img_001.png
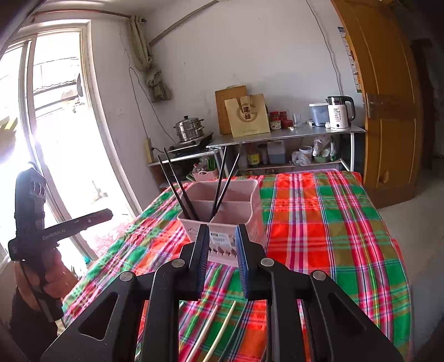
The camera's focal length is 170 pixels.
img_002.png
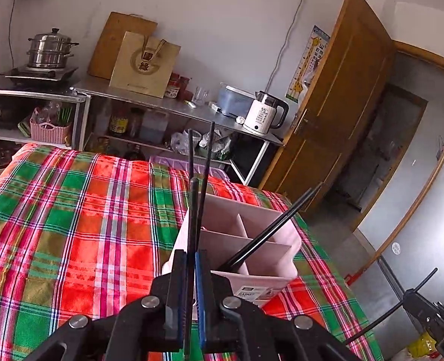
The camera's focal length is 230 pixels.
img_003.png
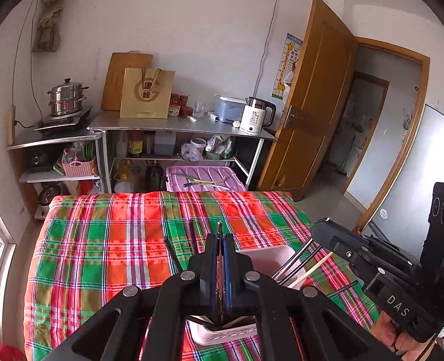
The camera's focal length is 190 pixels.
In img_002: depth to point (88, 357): 0.05 metres
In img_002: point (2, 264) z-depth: 0.18 metres
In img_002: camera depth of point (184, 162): 1.53 metres
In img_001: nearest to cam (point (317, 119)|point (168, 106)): point (317, 119)
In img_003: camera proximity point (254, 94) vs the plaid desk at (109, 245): the plaid desk at (109, 245)
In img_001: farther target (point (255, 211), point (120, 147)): point (120, 147)
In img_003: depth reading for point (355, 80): 2.30 metres
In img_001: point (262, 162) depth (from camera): 1.57 metres
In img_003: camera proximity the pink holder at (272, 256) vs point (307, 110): the pink holder at (272, 256)
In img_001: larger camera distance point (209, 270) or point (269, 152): point (269, 152)
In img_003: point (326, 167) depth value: 3.22 metres
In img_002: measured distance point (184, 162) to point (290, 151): 0.71 metres
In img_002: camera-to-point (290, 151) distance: 1.47 metres
